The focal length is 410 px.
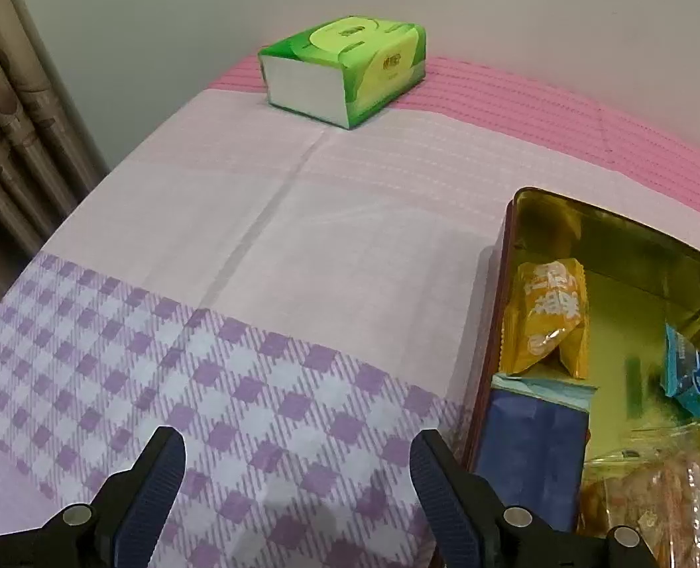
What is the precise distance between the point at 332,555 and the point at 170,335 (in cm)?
14.4

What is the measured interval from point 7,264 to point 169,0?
0.65 meters

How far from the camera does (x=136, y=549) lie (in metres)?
0.06

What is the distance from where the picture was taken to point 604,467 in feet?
0.46

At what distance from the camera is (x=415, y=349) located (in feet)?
0.66

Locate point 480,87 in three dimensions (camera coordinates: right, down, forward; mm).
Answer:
(141, -206, 376)

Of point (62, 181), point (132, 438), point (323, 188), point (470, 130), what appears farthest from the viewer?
point (62, 181)

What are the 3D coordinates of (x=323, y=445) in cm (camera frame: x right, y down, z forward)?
(-1.0, 7.1, 16.9)

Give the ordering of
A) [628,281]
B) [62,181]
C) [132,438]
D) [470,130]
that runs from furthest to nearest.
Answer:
1. [62,181]
2. [470,130]
3. [628,281]
4. [132,438]

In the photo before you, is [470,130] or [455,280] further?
[470,130]

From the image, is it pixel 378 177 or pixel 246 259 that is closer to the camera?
pixel 246 259

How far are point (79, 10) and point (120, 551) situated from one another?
820mm

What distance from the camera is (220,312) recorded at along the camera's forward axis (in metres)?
0.22

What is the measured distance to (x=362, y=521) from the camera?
0.15 m

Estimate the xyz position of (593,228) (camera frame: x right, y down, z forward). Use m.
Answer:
(0.140, -0.035, 0.203)

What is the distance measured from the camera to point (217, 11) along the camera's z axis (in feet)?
1.51

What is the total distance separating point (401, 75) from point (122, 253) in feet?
0.93

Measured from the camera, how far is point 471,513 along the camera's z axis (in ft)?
0.24

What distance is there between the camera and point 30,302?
0.753 ft

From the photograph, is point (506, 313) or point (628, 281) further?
point (628, 281)

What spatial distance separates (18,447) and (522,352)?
0.28 meters

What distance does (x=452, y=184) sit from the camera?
0.911 feet

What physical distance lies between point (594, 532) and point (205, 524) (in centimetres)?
16.9
